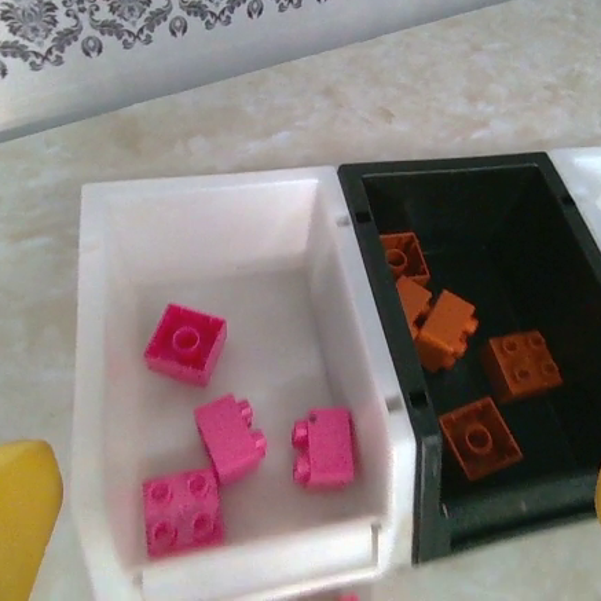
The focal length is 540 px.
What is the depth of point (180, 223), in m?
0.27
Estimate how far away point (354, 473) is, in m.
0.24
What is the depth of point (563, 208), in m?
0.28
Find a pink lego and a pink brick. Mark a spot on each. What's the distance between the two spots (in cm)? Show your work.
Pink lego: pixel (184, 347), depth ~ 27.2 cm
Pink brick: pixel (322, 436), depth ~ 24.5 cm
Offset in the image plane ~ 7.8 cm
Depth offset = 27.2 - 24.5 = 2.7 cm
Total distance = sqrt(offset in the image plane**2 + depth offset**2) = sqrt(7.8**2 + 2.7**2) = 8.3 cm
